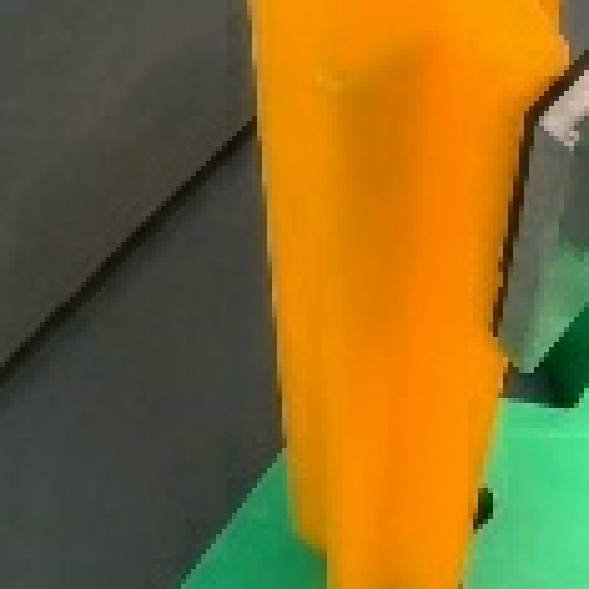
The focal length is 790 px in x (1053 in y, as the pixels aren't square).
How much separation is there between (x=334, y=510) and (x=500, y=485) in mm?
88

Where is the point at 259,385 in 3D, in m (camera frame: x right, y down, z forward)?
(-0.014, 0.028, 0.327)

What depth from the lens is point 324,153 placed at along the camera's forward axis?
12.0 cm

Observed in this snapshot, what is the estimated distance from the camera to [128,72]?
1.211ft

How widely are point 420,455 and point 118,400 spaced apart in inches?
7.25

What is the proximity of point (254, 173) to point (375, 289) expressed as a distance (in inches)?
9.89

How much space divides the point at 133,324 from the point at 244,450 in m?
0.069

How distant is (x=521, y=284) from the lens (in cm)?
12.5

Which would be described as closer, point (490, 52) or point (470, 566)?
point (490, 52)

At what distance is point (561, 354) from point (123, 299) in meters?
0.187

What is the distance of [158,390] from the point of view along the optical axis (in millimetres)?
329

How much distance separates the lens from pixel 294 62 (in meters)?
0.131

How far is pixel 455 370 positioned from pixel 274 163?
0.148ft

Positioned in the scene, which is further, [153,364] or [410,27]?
[153,364]

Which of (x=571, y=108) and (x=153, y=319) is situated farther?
(x=153, y=319)

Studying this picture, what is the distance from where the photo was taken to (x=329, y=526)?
0.606 feet

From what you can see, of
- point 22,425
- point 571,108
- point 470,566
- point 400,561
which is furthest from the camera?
point 22,425

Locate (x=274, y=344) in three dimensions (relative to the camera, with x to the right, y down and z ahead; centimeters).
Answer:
(-0.8, 1.6, 33.6)

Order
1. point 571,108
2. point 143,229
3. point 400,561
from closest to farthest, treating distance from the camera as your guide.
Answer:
1. point 571,108
2. point 400,561
3. point 143,229

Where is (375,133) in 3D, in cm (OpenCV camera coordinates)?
(1.2, -1.8, 12.0)

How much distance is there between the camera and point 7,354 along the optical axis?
33.7cm

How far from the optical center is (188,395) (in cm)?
32.7

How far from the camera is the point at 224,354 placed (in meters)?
0.335
